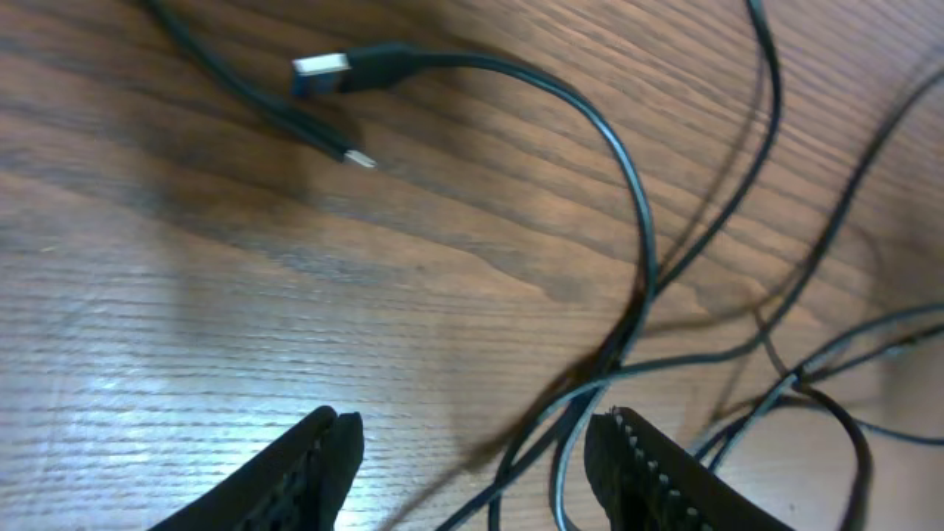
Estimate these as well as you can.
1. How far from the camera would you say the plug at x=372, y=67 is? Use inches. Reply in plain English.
Along the camera's viewing axis, the plug at x=372, y=67 is 5.3in out.
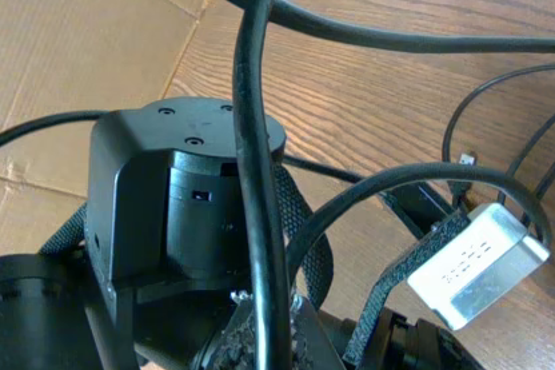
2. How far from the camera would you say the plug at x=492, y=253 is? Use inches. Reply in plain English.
Along the camera's viewing axis, the plug at x=492, y=253 is 5.7in out.
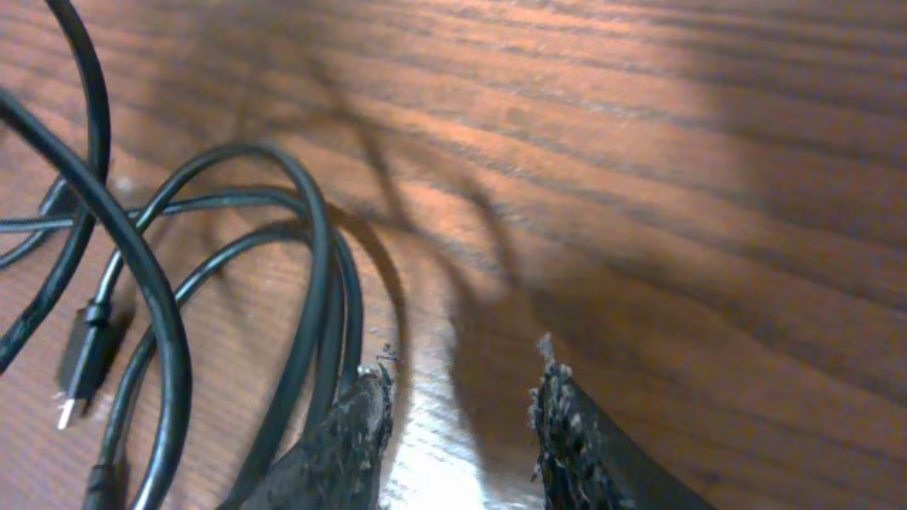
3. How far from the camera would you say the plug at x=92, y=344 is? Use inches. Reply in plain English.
Along the camera's viewing axis, the plug at x=92, y=344 is 6.2in out.
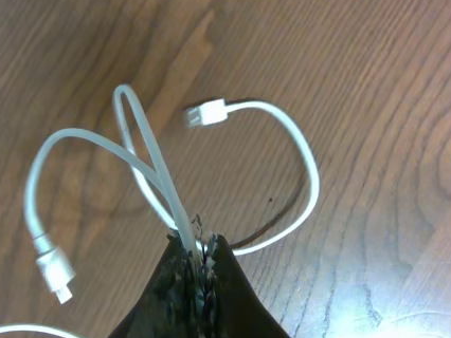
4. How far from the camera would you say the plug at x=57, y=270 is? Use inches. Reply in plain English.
Along the camera's viewing axis, the plug at x=57, y=270 is 9.0in out.
